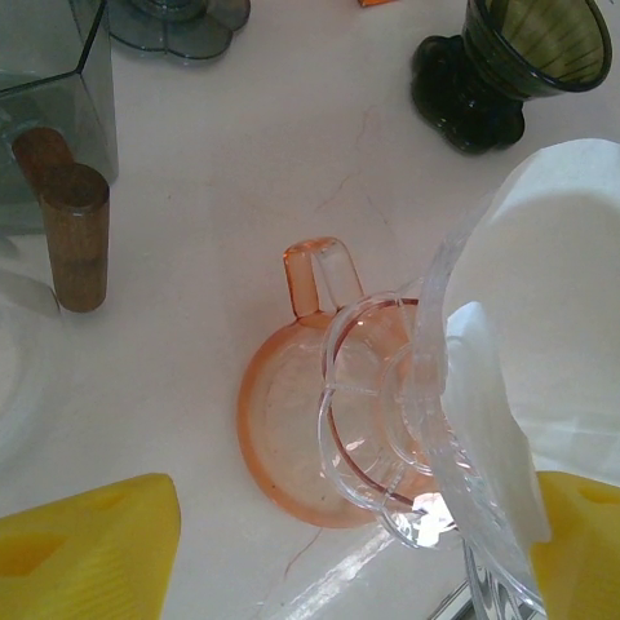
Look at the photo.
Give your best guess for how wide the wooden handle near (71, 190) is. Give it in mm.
I'd estimate 21 millimetres.
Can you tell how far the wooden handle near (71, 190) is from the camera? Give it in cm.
The camera is 15.2 centimetres from the wooden handle near (71, 190).
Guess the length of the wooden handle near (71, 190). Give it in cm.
Best guess, 7.2 centimetres.
